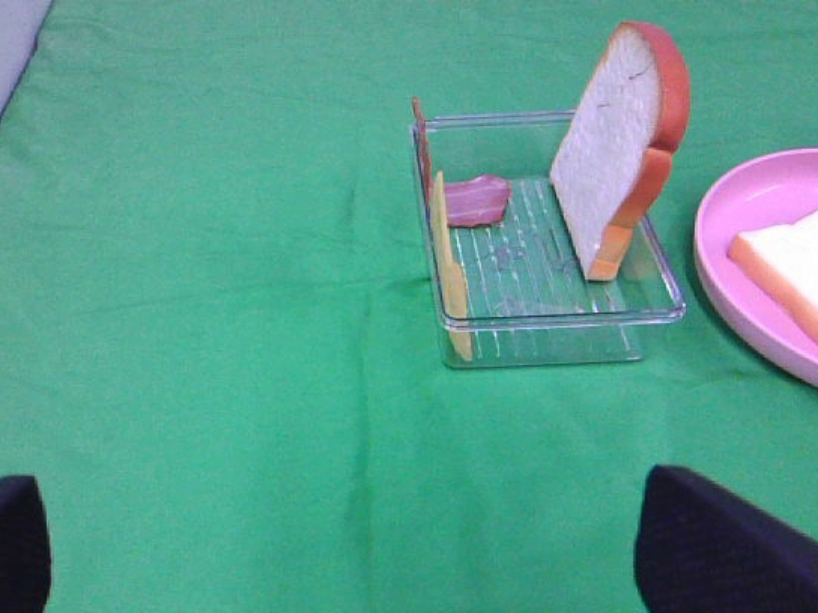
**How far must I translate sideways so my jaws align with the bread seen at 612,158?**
right by 167 mm

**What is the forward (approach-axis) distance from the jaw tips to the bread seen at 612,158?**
349 mm

